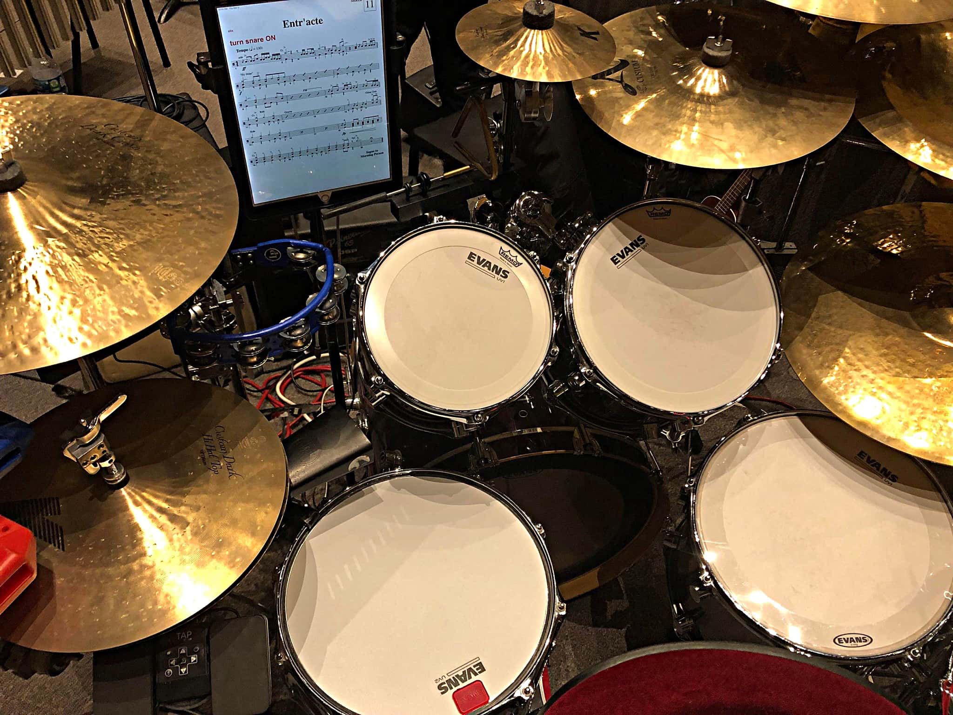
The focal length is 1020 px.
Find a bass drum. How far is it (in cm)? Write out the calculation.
Position in the image: (574, 497)
Opposite edges: (483, 440), (651, 544)
Size in the image = sqrt((651 - 483)^2 + (544 - 440)^2) = 198 px
Physical size ≈ 33.3 cm
Depth = focal length * physical size / size in the image = 1020 * 33.3 / 198 = 171.5 cm
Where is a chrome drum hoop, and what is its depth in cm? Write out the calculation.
Position in the image: (588, 360)
Opposite edges: (565, 322), (781, 303)
Size in the image = sqrt((781 - 565)^2 + (322 - 303)^2) = 217 px
Physical size ≈ 35.1 cm
Depth = focal length * physical size / size in the image = 1020 * 35.1 / 217 = 165.0 cm
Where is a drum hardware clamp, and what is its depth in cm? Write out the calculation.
Position in the image: (97, 447)
Opposite edges: (94, 417), (107, 483)
Size in the image = sqrt((107 - 94)^2 + (483 - 417)^2) = 67 px
Physical size ≈ 8.9 cm
Depth = focal length * physical size / size in the image = 1020 * 8.9 / 67 = 135.5 cm
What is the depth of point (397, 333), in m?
1.618
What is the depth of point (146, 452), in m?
1.443
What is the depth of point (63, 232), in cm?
130.8
